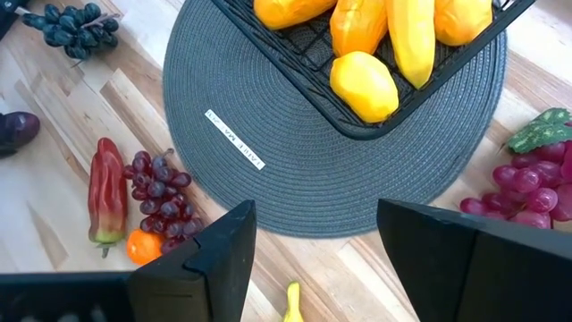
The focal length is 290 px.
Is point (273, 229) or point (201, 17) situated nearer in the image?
point (273, 229)

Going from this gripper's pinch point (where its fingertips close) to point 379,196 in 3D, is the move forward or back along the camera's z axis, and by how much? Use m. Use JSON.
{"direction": "forward", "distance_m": 0.178}

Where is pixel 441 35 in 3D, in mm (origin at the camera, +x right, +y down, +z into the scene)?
(135, -114, 260)

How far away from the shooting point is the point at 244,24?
0.200m

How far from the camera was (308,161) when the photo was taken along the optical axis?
1.013 ft

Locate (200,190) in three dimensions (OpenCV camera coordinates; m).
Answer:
(-0.107, 0.033, 0.341)

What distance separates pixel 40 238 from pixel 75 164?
0.116 m

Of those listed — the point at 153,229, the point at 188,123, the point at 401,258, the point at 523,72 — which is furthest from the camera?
the point at 188,123

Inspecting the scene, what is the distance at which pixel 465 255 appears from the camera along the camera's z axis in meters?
0.062

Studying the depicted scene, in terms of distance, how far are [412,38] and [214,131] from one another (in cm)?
22.7

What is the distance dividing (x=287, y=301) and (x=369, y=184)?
142 millimetres

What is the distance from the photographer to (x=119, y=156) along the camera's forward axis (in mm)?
362

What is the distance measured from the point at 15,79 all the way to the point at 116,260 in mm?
335

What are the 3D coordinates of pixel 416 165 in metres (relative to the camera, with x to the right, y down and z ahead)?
(0.121, 0.003, 0.280)

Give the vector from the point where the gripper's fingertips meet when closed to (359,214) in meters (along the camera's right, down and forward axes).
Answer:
(0.058, 0.034, 0.181)

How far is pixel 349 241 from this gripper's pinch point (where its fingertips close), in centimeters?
19.8

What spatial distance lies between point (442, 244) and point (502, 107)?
260 millimetres

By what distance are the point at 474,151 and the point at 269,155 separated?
0.201 metres

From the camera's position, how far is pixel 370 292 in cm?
28.2

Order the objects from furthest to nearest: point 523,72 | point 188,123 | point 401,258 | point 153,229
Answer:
point 188,123
point 153,229
point 523,72
point 401,258

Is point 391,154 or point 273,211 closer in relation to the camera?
point 391,154

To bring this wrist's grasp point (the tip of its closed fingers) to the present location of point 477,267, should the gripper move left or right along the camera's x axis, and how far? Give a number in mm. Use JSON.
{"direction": "right", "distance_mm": 27}

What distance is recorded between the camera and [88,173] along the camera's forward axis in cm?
38.9

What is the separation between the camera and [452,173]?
271 millimetres

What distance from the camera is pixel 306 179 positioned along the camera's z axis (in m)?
0.308

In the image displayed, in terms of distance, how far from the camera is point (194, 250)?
2.57 inches
